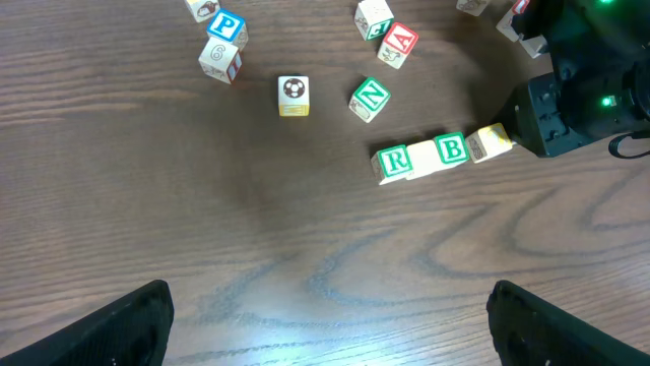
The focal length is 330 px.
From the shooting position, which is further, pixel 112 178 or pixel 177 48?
pixel 177 48

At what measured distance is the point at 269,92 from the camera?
1.161 feet

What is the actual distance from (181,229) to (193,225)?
0.47 inches

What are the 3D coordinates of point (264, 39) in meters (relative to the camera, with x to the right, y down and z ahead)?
(-0.070, -0.160, 0.365)

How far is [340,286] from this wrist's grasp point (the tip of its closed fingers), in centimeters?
23.7

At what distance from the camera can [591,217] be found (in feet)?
1.19

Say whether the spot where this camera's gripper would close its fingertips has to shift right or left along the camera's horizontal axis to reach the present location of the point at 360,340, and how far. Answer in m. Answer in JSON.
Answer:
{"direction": "right", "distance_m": 0.032}

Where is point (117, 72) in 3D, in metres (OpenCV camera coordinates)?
(-0.220, -0.116, 0.342)

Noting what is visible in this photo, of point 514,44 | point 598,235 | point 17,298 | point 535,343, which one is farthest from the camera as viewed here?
point 514,44

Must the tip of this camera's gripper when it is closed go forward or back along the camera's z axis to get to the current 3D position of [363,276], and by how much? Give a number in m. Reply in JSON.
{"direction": "forward", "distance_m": 0.232}

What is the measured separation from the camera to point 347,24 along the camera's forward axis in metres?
0.38

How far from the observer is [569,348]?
61mm

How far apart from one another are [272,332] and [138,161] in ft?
0.70

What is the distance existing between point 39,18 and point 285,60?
10.31 inches

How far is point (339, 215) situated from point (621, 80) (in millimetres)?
241

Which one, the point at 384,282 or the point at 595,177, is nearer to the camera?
the point at 384,282

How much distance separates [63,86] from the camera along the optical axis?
0.33 meters

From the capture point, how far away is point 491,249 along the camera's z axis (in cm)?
34.5

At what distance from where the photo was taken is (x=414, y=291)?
329mm

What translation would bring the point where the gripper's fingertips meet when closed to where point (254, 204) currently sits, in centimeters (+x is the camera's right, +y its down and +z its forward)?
(-7.2, -1.2, 23.4)

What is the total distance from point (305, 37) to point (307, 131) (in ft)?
0.37

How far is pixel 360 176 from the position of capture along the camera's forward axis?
346mm

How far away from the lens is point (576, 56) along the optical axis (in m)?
0.25

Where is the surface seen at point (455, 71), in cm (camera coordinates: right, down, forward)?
(14.8, -13.0, 38.1)

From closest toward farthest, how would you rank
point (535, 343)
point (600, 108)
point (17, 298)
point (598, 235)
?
point (535, 343) < point (600, 108) < point (17, 298) < point (598, 235)

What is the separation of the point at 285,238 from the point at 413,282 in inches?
5.33

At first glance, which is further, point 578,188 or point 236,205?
point 578,188
